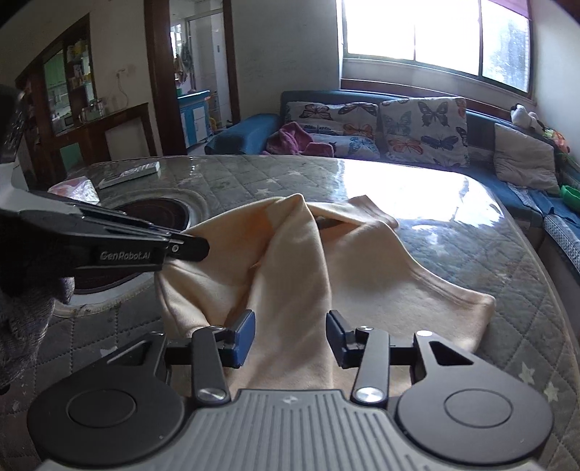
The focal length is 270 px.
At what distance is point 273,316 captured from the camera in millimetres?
201

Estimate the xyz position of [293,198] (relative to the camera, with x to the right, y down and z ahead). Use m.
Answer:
(0.002, -0.047, 0.231)

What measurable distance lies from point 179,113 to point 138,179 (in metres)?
2.214

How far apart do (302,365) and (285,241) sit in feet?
0.329

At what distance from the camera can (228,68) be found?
1707 millimetres

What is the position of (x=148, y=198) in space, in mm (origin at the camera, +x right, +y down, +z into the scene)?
(-262, -98, 442)

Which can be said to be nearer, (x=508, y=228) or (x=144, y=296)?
(x=144, y=296)

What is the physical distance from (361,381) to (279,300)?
0.147 metres

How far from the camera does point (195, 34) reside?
113.29 inches

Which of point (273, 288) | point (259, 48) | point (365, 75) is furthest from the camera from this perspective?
point (365, 75)

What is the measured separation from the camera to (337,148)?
1446mm

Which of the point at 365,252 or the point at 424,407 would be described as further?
the point at 365,252

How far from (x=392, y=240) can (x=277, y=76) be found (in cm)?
191.5

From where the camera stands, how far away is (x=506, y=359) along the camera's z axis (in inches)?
6.45

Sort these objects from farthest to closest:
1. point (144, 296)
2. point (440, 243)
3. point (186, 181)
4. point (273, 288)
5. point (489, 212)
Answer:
point (186, 181) → point (489, 212) → point (440, 243) → point (144, 296) → point (273, 288)

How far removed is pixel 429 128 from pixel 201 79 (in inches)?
140.54

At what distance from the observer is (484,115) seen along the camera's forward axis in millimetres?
1395

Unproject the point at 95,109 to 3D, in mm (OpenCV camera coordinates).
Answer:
(-1850, -1349, 1788)

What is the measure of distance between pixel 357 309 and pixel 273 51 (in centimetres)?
202.8

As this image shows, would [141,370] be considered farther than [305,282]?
No

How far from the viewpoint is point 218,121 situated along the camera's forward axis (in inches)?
150.55

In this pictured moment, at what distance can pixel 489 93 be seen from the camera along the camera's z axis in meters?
1.684

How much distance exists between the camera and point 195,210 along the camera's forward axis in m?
0.390
